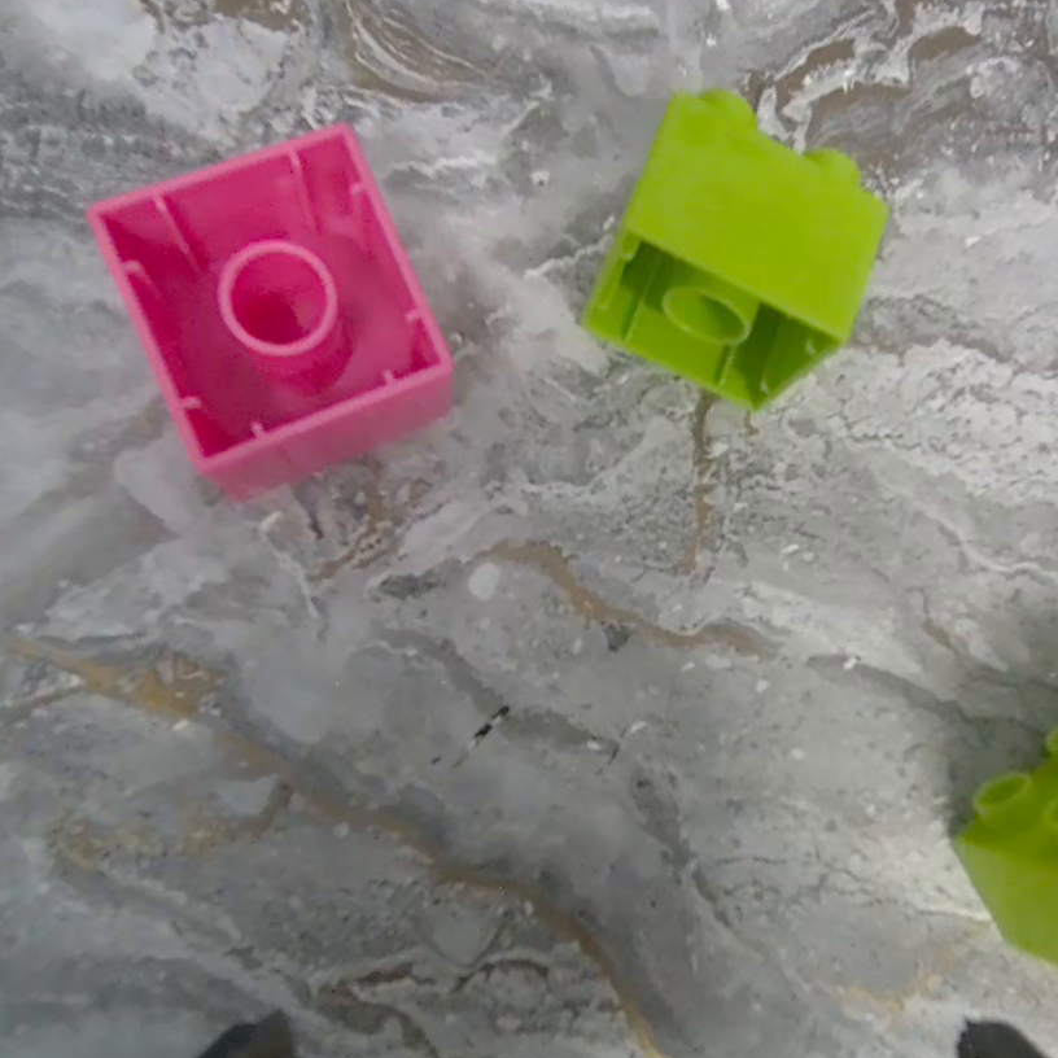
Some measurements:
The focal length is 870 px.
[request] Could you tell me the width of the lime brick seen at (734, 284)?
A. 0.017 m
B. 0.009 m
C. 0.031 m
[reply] C
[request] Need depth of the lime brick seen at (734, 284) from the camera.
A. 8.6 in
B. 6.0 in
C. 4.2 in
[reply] C
